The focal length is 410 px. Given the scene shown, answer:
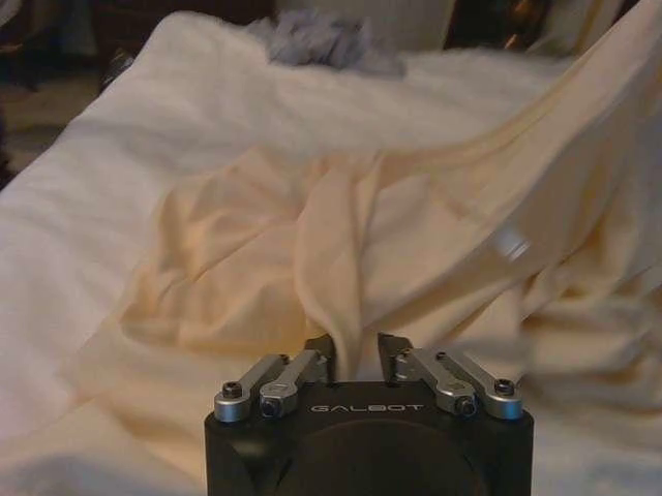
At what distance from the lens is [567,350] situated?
0.857ft

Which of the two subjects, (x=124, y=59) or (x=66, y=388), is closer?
(x=66, y=388)

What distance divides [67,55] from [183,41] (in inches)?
104.55

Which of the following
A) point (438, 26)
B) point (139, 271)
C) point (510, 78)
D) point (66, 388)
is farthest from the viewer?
point (438, 26)

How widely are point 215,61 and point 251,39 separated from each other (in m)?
0.419

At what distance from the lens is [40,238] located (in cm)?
32.2

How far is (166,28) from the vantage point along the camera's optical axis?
4.146 ft

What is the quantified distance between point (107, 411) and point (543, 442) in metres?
0.260

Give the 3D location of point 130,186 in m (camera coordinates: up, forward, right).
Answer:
(0.067, 0.409, -0.204)

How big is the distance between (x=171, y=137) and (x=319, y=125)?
9.38 inches

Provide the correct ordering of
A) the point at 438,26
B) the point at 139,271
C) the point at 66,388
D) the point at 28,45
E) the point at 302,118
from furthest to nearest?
the point at 438,26 > the point at 28,45 > the point at 302,118 > the point at 139,271 > the point at 66,388

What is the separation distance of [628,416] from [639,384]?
24 mm

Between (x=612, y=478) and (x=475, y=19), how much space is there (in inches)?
152.47

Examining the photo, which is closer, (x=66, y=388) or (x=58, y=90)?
(x=66, y=388)

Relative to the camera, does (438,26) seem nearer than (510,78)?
No

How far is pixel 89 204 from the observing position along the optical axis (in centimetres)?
37.6

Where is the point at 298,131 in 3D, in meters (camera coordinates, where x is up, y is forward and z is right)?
(0.191, 0.639, -0.054)

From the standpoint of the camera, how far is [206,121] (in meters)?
0.610

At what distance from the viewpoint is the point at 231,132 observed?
1.940ft

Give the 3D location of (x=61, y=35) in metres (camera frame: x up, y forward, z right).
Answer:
(1.602, 2.973, -1.998)

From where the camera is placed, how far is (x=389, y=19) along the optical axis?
3.451 metres

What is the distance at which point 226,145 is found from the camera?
555 mm

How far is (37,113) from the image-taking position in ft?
7.380
